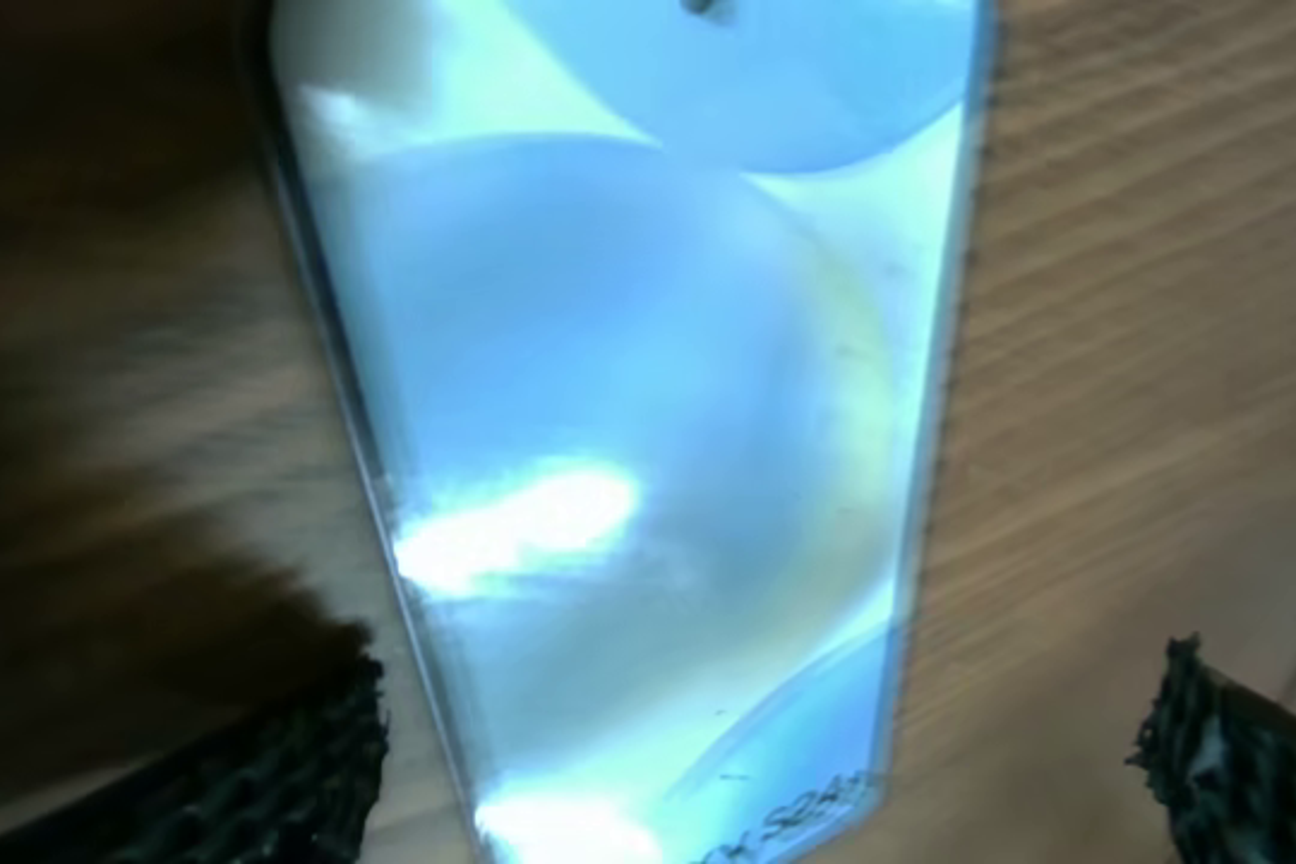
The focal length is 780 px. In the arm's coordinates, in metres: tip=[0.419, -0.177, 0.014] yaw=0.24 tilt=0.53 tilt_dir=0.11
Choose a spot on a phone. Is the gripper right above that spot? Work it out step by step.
Phone: at (625, 193)
Where the gripper would land: (654, 596)
Offset right in the image ~ -0.001 m
Offset up in the image ~ 0.057 m
Image right, in the arm's axes = (cos(yaw), sin(yaw)) = (cos(0.24), sin(0.24)) = (0.971, 0.238)
Image up, in the arm's axes = (-sin(yaw), cos(yaw)) = (-0.238, 0.971)
Move = offset right * image right + offset up * image up = -0.001 * (0.971, 0.238) + 0.057 * (-0.238, 0.971) = (-0.015, 0.055) m
New position = tip + move = (0.419, -0.177) + (-0.015, 0.055) = (0.404, -0.122) m
Distance to move = sqrt((-0.015)**2 + 0.055**2) = 0.057 m
Lined up (within 0.02 m)? 0.057 >= 0.02, so no
